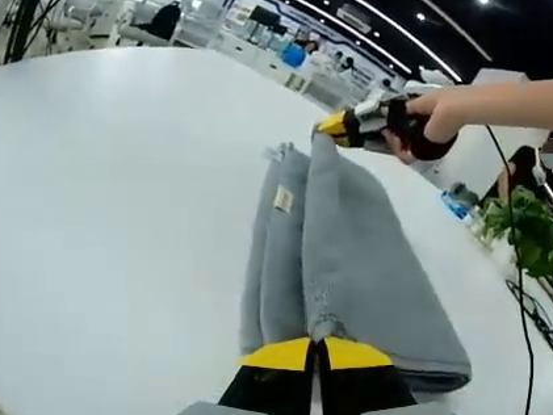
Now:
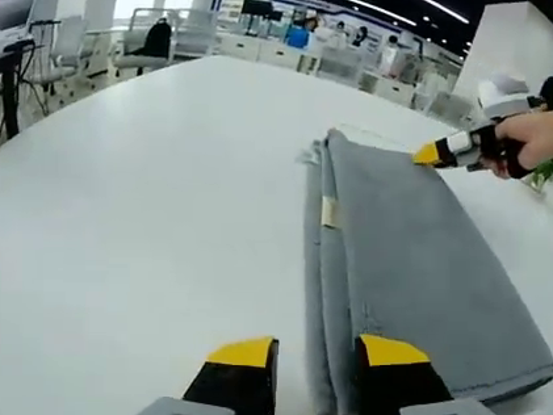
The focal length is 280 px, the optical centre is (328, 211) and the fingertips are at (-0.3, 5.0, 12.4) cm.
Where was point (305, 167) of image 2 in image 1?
[268, 162]
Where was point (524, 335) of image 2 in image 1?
[443, 336]
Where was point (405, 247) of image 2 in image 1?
[349, 243]
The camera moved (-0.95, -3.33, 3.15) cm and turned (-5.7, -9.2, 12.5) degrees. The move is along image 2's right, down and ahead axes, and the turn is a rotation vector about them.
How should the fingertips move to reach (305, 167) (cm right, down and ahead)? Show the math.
In image 1: (268, 162)
Lens distortion: small
With the camera's turn undone = (268, 162) rotated by (5.7, 9.2, -12.5) degrees = (301, 144)
Disparity in y = 144 − 167 = -23 px
Pixels from centre = 144 − 211 = -67 px
Depth = (focal length × move down − pixels from centre × move ahead) ÷ disparity = (280 × (-3.33) − (-67) × 3.15) ÷ (-23) = (-932.4 − (-211.05)) ÷ (-23) = -721.35 ÷ (-23) = 31.4 cm
Right of the camera = (x − centre x) × depth ÷ focal length = (305 − 328) × 31.4 ÷ 280 = -2.6 cm
Down from the camera = (y − centre y) × depth ÷ focal length = (167 − 211) × 31.4 ÷ 280 = -4.9 cm
From the fingertips = (right, down, depth) − fingertips = (-2.6, -4.9, 31.4) − (-0.3, 5.0, 12.4) = (-2.3, -9.9, 19.0) cm
Between the fingers? no
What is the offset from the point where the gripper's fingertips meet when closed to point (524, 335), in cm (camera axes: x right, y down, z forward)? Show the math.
In image 1: (443, 336)
Lens distortion: too large to triangulate
Depth by eye ≈ 15.4 cm
Right of the camera ≈ 14.6 cm
Down from the camera ≈ 9.2 cm
From the fingertips = (right, down, depth) − fingertips = (14.6, 9.2, 15.4) − (-0.3, 5.0, 12.4) = (14.9, 4.2, 3.0) cm
Between the fingers? no
